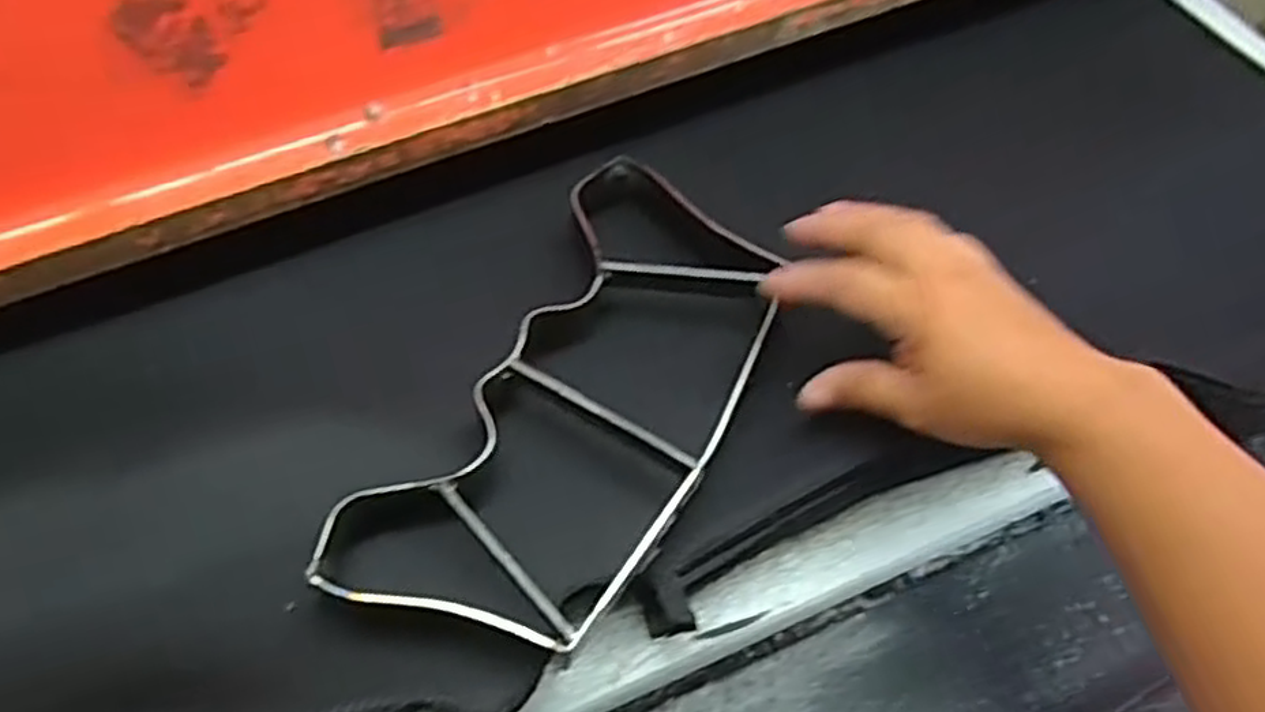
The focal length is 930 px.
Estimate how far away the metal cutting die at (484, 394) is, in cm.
45.3
